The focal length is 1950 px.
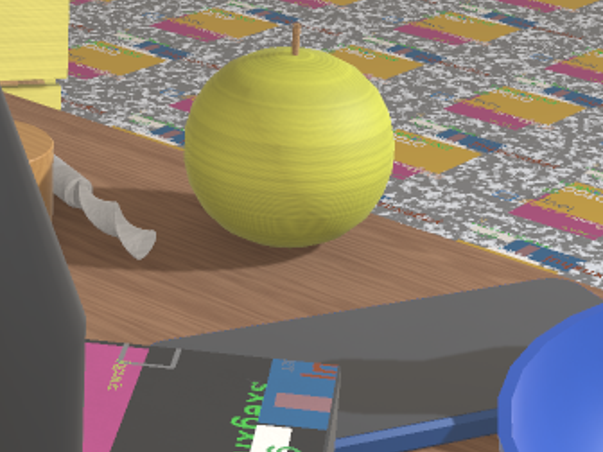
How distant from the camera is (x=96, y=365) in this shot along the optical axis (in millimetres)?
468

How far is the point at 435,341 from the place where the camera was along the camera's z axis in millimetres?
580

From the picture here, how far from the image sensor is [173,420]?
445 mm

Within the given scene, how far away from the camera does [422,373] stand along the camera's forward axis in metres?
0.56

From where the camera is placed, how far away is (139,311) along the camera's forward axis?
1.985ft

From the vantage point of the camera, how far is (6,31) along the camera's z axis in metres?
2.20
